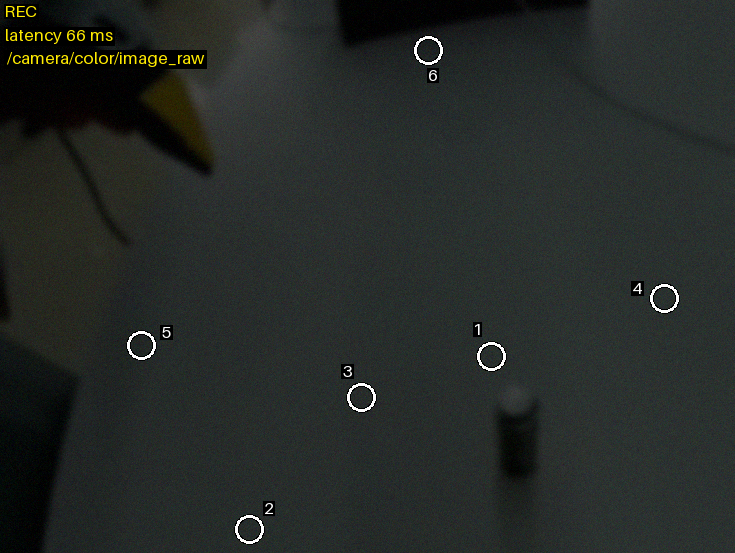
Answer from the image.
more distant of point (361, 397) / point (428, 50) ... point (428, 50)
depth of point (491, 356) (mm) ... 266
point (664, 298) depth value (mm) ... 265
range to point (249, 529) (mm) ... 242
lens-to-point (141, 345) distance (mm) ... 331
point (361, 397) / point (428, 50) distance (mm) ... 323
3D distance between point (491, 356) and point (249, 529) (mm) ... 139
